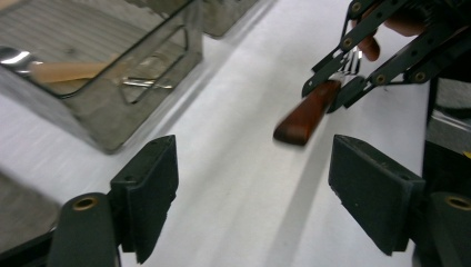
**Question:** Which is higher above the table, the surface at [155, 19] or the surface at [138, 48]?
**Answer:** The surface at [138, 48].

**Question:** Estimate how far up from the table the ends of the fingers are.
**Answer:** 9.1 centimeters.

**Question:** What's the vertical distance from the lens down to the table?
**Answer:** 19.0 centimeters.

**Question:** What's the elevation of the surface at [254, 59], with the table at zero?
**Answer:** 0.0 centimeters.

